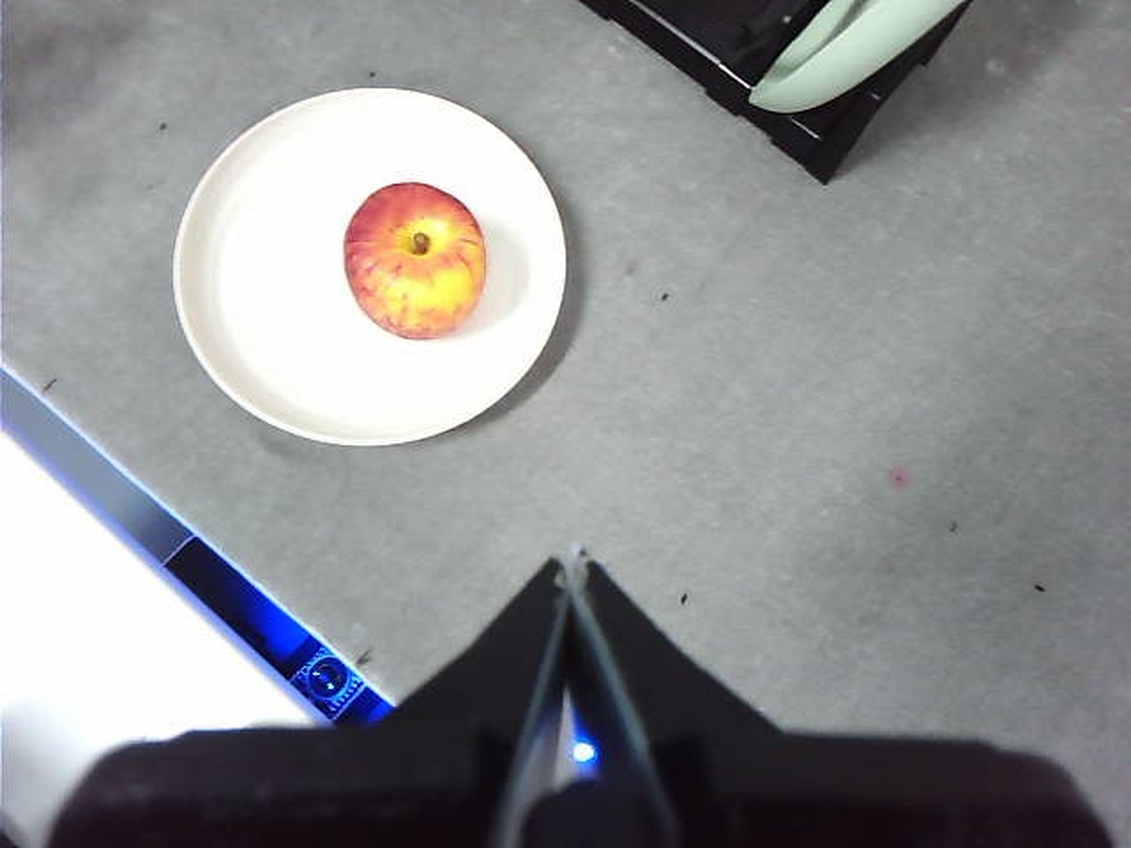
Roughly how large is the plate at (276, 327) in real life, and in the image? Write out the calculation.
Real size ≈ 20.1 cm
Edge pixels: (174, 266), (564, 266)
Apparent size = 564 - 174 = 390 px
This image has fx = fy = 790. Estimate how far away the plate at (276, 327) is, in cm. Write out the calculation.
Depth = focal length · real size / apparent size = 790 · 20.1 / 390 = 40.7 cm
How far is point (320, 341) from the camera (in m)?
0.43
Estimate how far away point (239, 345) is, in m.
0.42
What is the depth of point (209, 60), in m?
0.47
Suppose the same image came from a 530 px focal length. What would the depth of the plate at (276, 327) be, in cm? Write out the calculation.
Depth = focal length · real size / apparent size = 530 · 20.1 / 390 = 27.3 cm
